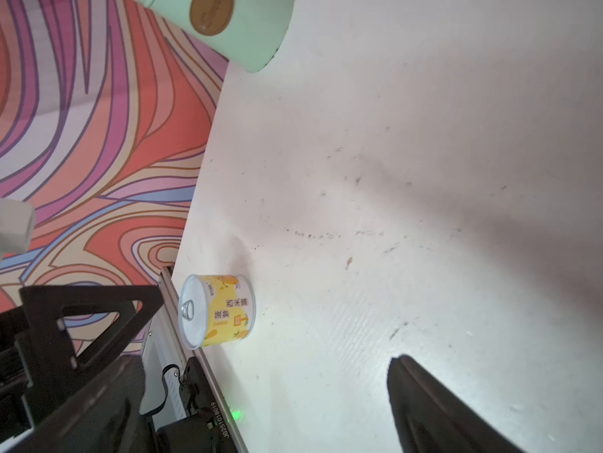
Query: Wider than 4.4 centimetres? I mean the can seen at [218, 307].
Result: Yes
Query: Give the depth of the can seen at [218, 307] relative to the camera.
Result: 27.0 centimetres
